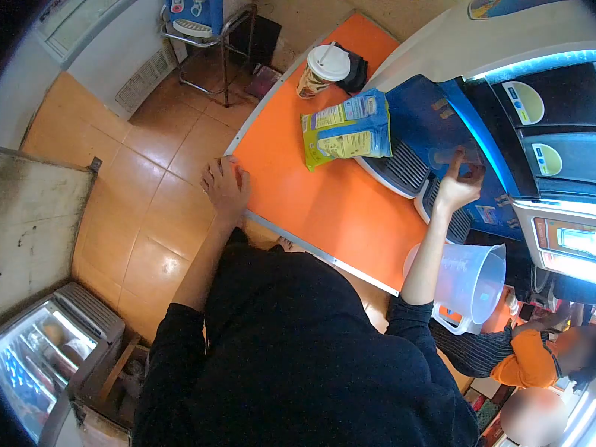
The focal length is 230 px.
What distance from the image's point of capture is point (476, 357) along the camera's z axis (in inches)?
28.83

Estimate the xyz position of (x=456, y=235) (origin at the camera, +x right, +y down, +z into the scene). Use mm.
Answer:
(503, 36, 602)

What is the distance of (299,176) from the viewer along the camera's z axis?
1.773ft

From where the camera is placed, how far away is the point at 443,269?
0.490 meters

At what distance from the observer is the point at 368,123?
398 millimetres

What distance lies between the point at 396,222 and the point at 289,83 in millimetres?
477

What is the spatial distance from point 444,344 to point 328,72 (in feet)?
4.177

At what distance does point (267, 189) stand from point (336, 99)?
0.981 feet

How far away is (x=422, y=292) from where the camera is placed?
37.1 cm

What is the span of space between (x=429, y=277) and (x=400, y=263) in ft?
0.877

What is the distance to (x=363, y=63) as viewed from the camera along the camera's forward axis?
0.537 m

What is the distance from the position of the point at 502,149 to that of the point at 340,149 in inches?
12.02

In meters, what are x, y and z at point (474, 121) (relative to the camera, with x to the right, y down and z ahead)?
(0.231, -0.141, 0.215)

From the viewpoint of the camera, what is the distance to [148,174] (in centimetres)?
111.8

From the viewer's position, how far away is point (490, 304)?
0.448 m

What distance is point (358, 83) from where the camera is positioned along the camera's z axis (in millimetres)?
547

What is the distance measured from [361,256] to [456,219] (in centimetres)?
33.7

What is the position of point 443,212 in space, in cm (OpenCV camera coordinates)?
(26.1, -2.2, 35.3)
